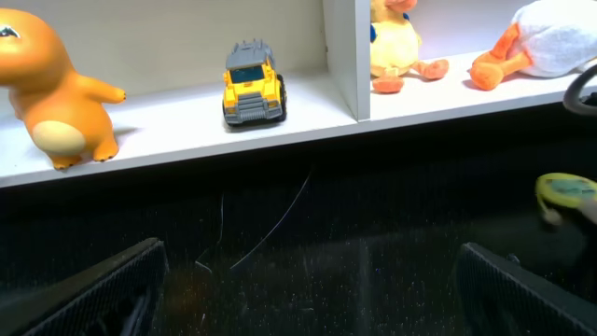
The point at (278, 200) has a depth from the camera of 36.5 cm.
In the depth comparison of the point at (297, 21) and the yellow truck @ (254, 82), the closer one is the yellow truck @ (254, 82).
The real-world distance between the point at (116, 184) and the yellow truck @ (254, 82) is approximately 28.5 cm.
